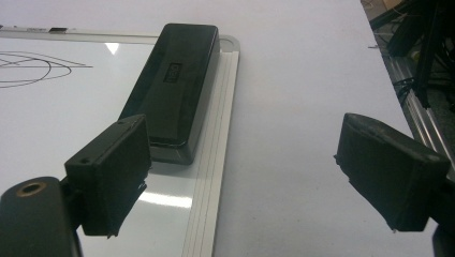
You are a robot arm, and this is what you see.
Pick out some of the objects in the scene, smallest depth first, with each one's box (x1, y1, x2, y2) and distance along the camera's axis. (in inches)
1. black whiteboard eraser: [120, 24, 220, 165]; 6.6 in
2. whiteboard: [0, 33, 239, 257]; 8.3 in

